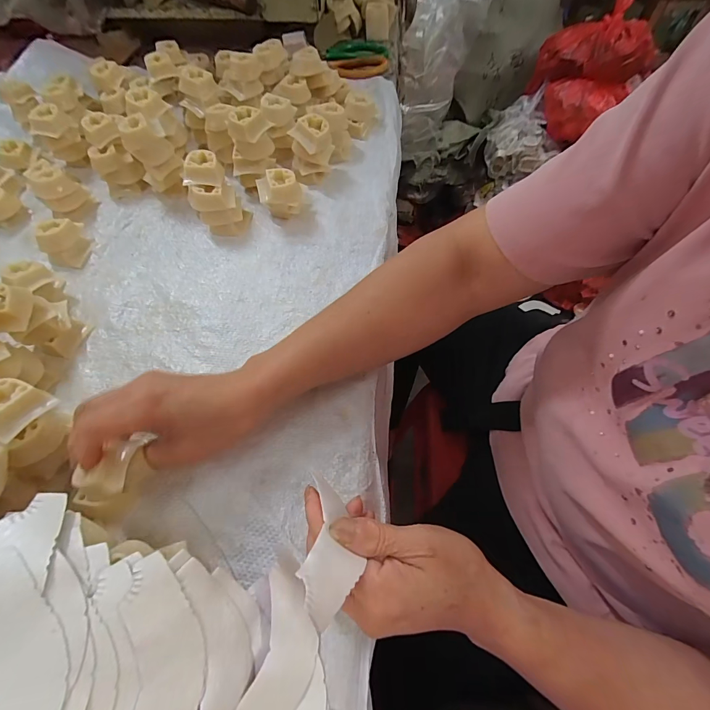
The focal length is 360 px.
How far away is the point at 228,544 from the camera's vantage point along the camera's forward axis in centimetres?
25.8

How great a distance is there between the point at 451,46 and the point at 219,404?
122.2 cm

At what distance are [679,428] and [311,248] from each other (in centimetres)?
34.0

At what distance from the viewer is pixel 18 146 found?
45.8 centimetres

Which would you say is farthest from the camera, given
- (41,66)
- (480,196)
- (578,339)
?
(480,196)

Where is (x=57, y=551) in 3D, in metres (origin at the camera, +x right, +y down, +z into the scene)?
(-0.155, 0.102, 0.188)

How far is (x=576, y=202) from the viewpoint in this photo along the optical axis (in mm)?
213

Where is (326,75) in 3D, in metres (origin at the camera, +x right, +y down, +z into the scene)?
(-0.039, -0.384, 0.494)

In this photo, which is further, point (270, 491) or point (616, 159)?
point (270, 491)

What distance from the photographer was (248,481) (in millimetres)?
276

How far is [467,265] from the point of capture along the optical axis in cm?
26.7

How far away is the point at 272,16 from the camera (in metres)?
0.58

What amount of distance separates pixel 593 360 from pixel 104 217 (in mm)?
529

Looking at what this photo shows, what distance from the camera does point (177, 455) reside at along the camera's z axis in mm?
239

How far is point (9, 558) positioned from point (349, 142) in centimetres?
49.5

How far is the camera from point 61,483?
281 mm

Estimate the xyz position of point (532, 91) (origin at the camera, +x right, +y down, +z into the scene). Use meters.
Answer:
(0.561, -0.832, 1.138)

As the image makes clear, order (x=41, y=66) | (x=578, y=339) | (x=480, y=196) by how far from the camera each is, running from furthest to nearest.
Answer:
(x=480, y=196), (x=41, y=66), (x=578, y=339)

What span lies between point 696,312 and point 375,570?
21.9cm

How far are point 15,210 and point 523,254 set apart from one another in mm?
545

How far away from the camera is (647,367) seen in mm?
214

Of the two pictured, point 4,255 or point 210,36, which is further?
point 210,36

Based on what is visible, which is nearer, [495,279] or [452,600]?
[452,600]
